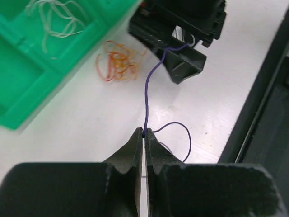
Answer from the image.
How far is the point at 140,105 from where the picture was taken? (in mm) A rough figure will do. Number only.
Answer: 327
Distance of the point at 171,93 relative to the point at 44,143? (in mm) A rough figure will do. Number only.
Answer: 244
From the camera's point of view, which is nearer: the point at 154,35 or the point at 103,69?
Answer: point at 154,35
Camera distance of the point at 219,79? (in mm) A rough figure will do. Number only.
Answer: 341
Could you estimate how far the point at 102,52 is from the camera? (in mm) A rough figure will do. Number only.
Answer: 340
